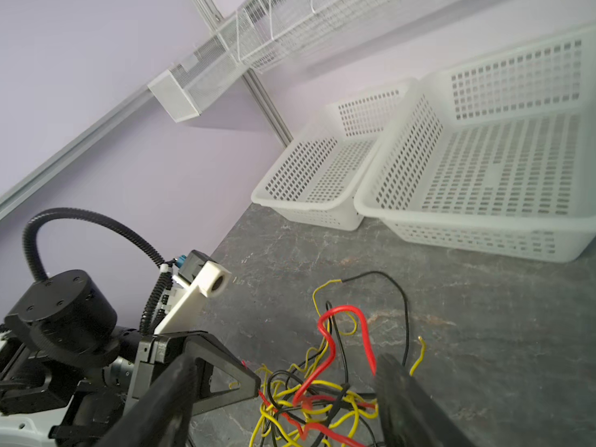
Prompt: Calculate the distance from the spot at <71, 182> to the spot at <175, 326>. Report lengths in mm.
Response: 510

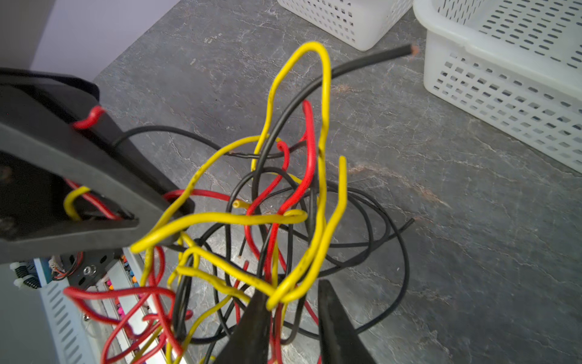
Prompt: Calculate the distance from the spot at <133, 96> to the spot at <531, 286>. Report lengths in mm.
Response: 584

